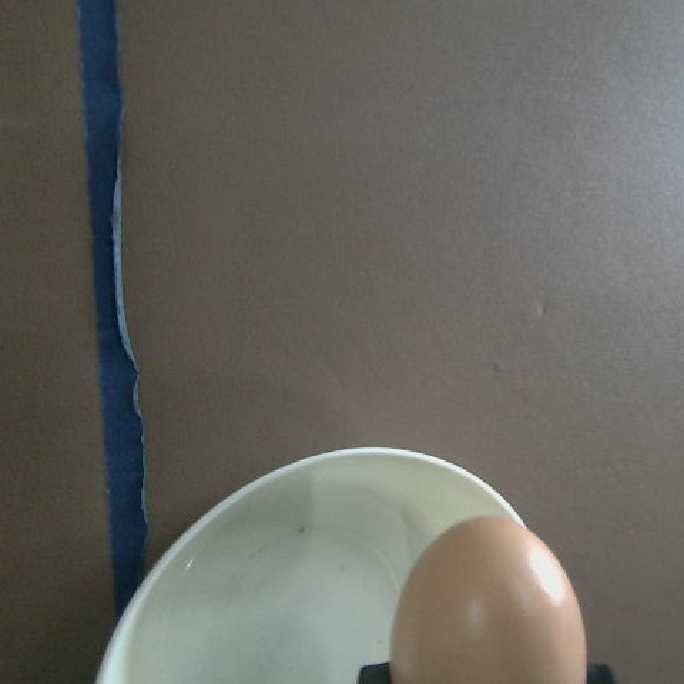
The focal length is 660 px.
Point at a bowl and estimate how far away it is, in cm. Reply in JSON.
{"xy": [252, 570], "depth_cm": 19.4}
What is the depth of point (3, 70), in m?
0.17
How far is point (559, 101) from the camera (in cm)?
24.7
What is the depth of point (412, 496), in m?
0.20
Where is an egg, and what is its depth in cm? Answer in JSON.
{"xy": [488, 599], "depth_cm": 14.2}
